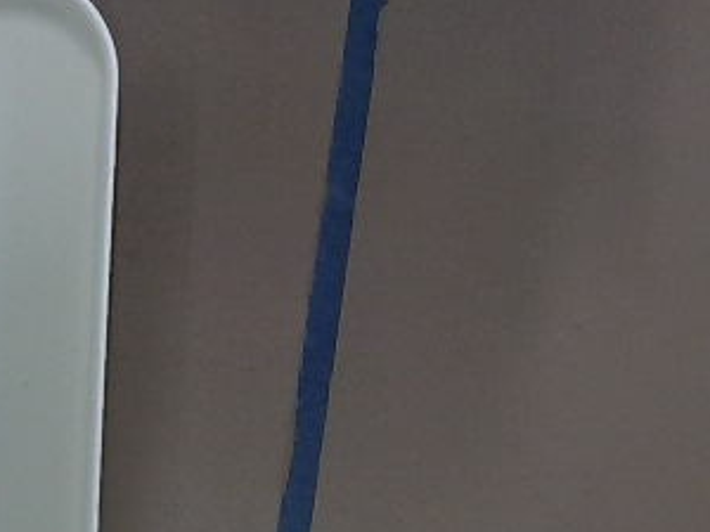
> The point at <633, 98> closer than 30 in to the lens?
yes
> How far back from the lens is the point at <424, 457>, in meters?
0.342 m
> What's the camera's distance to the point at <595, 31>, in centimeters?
34.7 cm
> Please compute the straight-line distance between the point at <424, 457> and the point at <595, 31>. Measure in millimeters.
142 mm
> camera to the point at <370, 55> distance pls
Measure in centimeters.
34.1 cm
